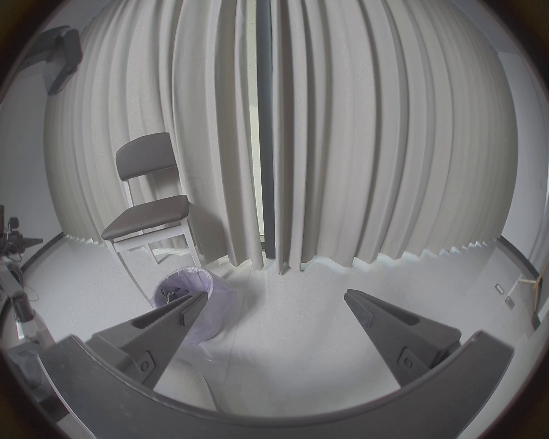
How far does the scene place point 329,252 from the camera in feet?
2.840

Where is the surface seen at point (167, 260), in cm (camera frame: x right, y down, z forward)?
(-75.5, 28.4, 89.0)

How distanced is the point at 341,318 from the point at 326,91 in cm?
97.7

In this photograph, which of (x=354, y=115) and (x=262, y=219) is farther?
(x=262, y=219)

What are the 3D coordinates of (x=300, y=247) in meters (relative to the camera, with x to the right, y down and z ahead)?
(0.131, 0.133, 0.722)

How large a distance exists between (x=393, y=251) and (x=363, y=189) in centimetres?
54.3

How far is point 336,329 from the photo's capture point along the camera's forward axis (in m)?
0.504

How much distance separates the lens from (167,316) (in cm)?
5.1

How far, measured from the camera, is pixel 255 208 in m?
0.659

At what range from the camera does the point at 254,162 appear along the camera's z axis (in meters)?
0.725

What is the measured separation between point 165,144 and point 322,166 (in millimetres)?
813

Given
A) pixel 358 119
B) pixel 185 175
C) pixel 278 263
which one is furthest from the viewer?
pixel 278 263

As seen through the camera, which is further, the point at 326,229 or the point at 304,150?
the point at 326,229

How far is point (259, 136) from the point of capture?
2.128 feet

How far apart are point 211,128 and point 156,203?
452 mm

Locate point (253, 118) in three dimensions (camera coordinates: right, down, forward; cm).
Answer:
(-10.0, -49.1, 62.4)

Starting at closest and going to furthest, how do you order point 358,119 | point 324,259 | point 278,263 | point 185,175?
point 358,119
point 185,175
point 278,263
point 324,259

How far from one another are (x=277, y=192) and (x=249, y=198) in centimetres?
12.8

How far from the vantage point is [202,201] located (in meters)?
0.718

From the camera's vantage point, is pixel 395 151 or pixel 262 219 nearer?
pixel 395 151

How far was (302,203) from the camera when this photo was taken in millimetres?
620

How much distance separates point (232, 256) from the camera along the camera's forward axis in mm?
818

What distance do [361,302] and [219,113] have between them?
70.0 centimetres
